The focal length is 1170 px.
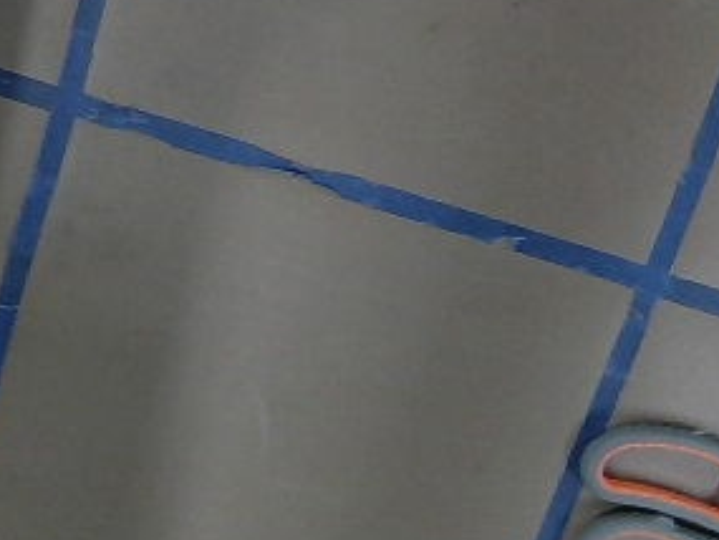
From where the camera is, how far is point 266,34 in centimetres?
44.1

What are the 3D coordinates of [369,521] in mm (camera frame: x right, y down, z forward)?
(4, 103, 484)

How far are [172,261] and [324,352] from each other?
70 mm

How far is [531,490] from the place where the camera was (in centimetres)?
48.8

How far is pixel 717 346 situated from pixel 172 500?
0.23m

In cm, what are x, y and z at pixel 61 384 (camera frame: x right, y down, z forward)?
(-11.9, 4.6, 46.1)

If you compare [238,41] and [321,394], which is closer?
[238,41]

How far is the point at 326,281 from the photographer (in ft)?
1.52

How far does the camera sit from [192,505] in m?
0.48

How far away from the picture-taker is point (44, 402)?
1.514 ft

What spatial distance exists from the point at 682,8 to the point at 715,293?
111mm

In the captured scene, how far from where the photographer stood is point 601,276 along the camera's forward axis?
0.47 meters

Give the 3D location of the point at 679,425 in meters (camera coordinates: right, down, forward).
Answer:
(0.128, 0.062, 0.488)

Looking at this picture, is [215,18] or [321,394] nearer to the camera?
[215,18]

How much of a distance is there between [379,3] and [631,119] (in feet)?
0.35

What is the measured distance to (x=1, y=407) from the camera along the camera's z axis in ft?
1.51

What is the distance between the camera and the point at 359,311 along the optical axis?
0.47m

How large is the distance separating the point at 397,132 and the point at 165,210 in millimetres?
94

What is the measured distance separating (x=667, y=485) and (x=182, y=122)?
0.24 meters

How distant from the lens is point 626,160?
46.4 cm

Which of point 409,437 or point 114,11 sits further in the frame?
point 409,437
